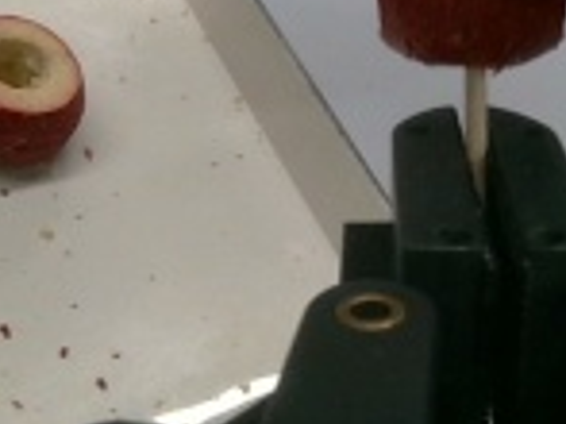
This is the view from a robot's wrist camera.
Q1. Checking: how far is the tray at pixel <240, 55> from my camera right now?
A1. 214 millimeters

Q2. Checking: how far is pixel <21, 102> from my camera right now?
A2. 166 millimeters

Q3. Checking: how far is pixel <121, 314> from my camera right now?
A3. 170 millimeters

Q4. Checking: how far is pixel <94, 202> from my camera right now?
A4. 182 millimeters

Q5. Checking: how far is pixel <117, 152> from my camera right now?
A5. 191 millimeters

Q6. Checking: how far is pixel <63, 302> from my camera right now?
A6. 167 millimeters

